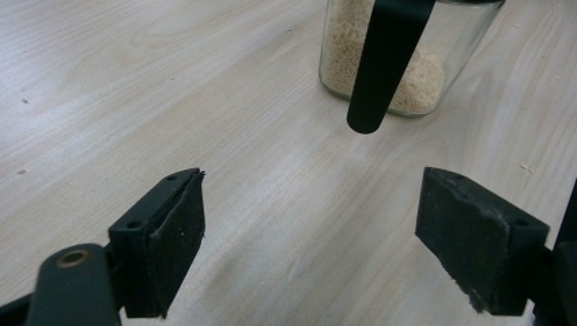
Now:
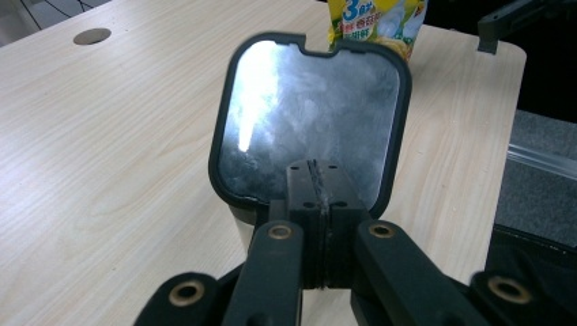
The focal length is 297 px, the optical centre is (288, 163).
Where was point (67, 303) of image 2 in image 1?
[124, 99]
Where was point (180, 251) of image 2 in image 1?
[244, 73]
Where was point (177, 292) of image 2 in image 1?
on the gripper
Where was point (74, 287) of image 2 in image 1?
[131, 87]
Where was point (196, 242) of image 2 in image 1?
[262, 68]
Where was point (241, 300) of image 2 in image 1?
on the gripper
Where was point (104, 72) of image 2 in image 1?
out of view
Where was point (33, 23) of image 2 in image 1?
out of view
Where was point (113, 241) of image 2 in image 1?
[172, 57]
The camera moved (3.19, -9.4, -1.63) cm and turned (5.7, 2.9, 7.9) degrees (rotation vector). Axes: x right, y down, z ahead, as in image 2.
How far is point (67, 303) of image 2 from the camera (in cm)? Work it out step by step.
Same point in image 1: (124, 99)
Lens distortion: small
Without the rotation = (124, 99) rotated by (-5.7, -2.9, -7.9) degrees = (101, 152)
Parallax in y = 152 − 303 = -151 px
Pixels from centre = 152 − 163 = -11 px
Depth = (focal length × move down − pixels from centre × move ahead) ÷ parallax = (297 × (-9.4) − (-11) × (-1.63)) ÷ (-151) = (-2791.8 − 17.93) ÷ (-151) = -2809.73 ÷ (-151) = 18.6 cm
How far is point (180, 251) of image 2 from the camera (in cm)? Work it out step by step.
Same point in image 1: (244, 73)
Lens distortion: small
Without the rotation = (244, 73) rotated by (-5.7, -2.9, -7.9) degrees = (220, 111)
Parallax in y = 111 − 251 = -140 px
Pixels from centre = 111 − 163 = -52 px
Depth = (focal length × move down − pixels from centre × move ahead) ÷ parallax = (297 × (-9.4) − (-52) × (-1.63)) ÷ (-140) = (-2791.8 − 84.76) ÷ (-140) = -2876.56 ÷ (-140) = 20.5 cm
